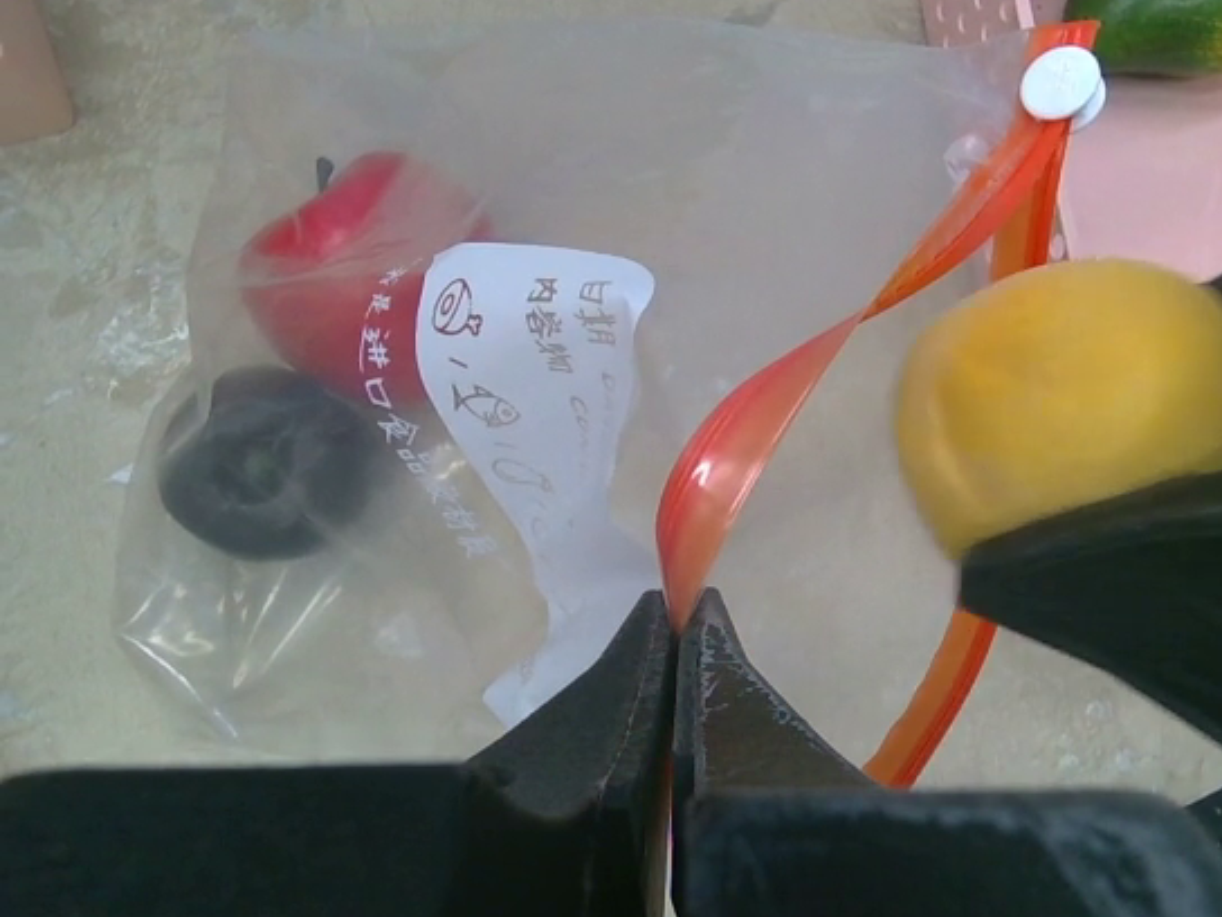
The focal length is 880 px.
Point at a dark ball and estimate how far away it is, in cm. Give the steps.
Position in the image: (261, 461)
Edge pixels: (222, 549), (329, 391)
Apparent size = √((329 − 222)² + (549 − 391)²) = 191 px
Actual size ≈ 5.7 cm
Depth = focal length × actual size / apparent size = 880 × 5.7 / 191 = 26.3 cm
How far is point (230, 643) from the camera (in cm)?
29.9
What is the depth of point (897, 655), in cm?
34.7
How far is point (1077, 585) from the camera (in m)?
0.132
